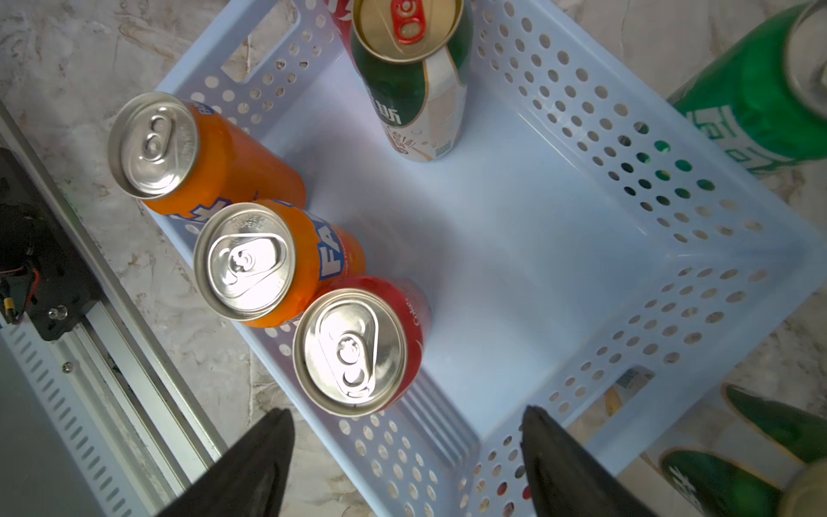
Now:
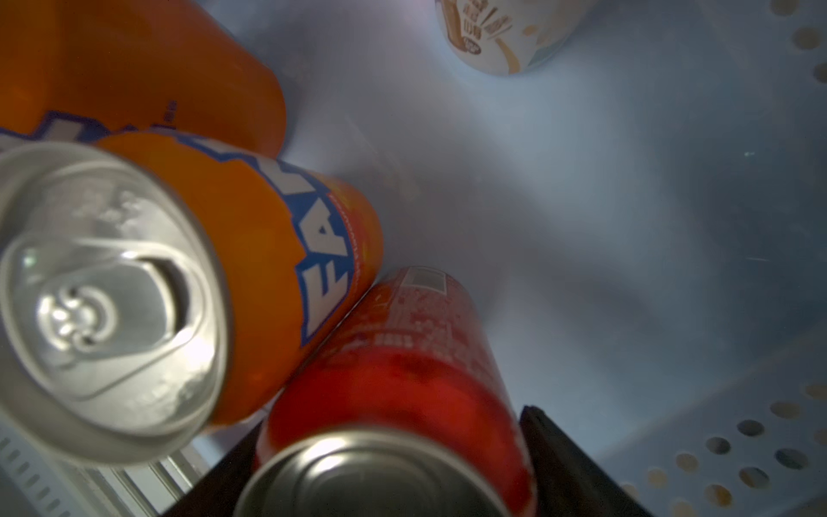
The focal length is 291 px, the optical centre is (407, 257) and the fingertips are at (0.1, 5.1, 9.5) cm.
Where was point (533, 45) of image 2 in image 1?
[431, 148]
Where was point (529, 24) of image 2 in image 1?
[423, 141]
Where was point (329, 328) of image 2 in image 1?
[330, 285]
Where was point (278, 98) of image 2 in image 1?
[302, 184]
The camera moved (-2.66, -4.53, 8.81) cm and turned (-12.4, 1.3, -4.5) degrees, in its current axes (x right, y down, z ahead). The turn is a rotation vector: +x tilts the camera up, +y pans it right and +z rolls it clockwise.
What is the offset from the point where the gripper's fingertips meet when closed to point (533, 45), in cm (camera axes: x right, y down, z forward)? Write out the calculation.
Match in image 1: (431, 148)
Lens distortion: small
Corrected for the turn = (431, 148) rotated by (12.4, -1.3, 4.5) degrees = (439, 71)
Disparity in x = 439 − 533 = -94 px
Pixels from centre = 439 − 407 = 32 px
Depth = (focal length × move right − pixels from centre × move ahead) ÷ disparity = (291 × (-2.66) − 32 × 8.81) ÷ (-94) = (-774.06 − 281.92) ÷ (-94) = -1055.98 ÷ (-94) = 11.2 cm
Right of the camera ≈ 4.9 cm
Down from the camera ≈ -7.6 cm
From the fingertips = (right, down, depth) − fingertips = (4.9, -7.6, 11.2) − (0.1, 5.1, 9.5) = (4.8, -12.7, 1.7) cm
Between the fingers? no
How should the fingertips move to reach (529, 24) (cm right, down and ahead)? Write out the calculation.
Match in image 1: (423, 141)
Lens distortion: small
Corrected for the turn = (423, 141) rotated by (12.4, -1.3, 4.5) degrees = (431, 62)
Disparity in x = 431 − 529 = -98 px
Pixels from centre = 431 − 407 = 24 px
Depth = (focal length × move right − pixels from centre × move ahead) ÷ disparity = (291 × (-2.66) − 24 × 8.81) ÷ (-98) = (-774.06 − 211.44) ÷ (-98) = -985.5 ÷ (-98) = 10.1 cm
Right of the camera ≈ 4.3 cm
Down from the camera ≈ -7.6 cm
From the fingertips = (right, down, depth) − fingertips = (4.3, -7.6, 10.1) − (0.1, 5.1, 9.5) = (4.2, -12.7, 0.6) cm
Between the fingers? no
